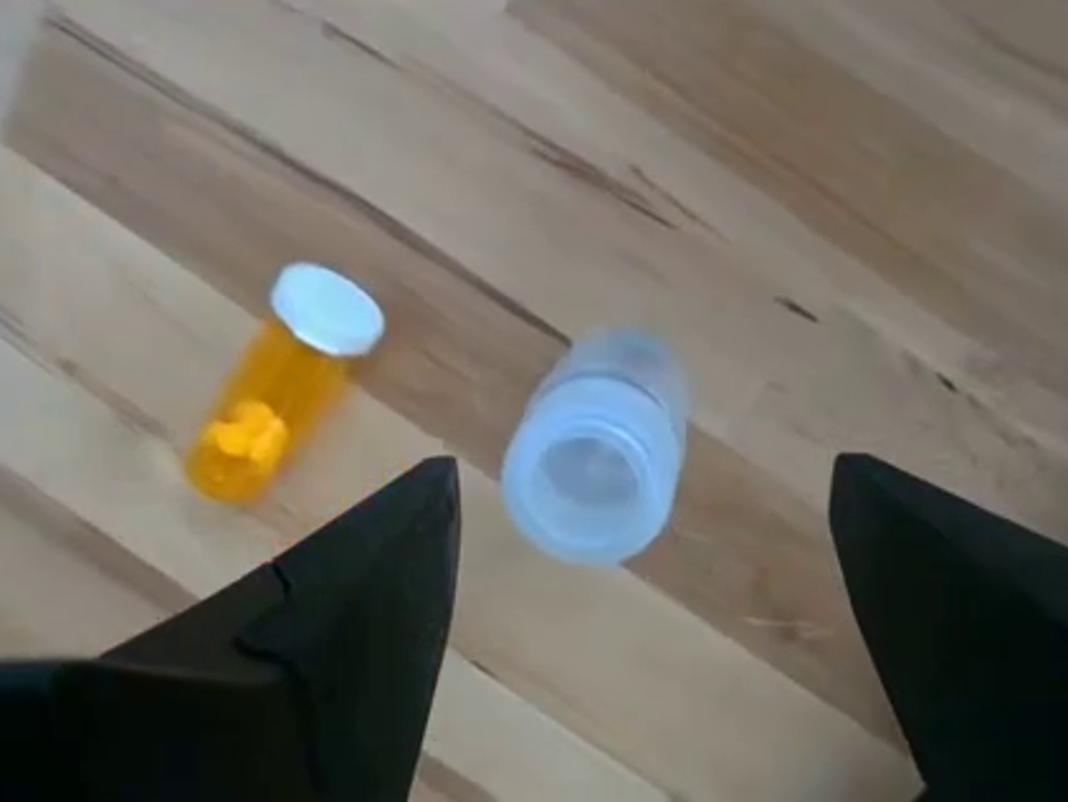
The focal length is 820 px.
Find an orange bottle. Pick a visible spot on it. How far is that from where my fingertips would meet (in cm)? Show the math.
Where the fingertips would meet: at (661, 486), depth ≈ 10.9 cm
Orange bottle: at (282, 385), depth ≈ 21.4 cm
Ahead = object depth − fingertip depth = 21.4 − 10.9 = 10.5 cm
Right of the fingertips ≈ -8.9 cm
Down from the fingertips ≈ -0.8 cm
Total distance = √(ahead² + right² + down²) = √(10.5² + (-8.9)² + (-0.8)²) = 13.8 cm
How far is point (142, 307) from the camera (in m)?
0.225
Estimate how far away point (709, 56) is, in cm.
18.6
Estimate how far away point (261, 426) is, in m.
0.215
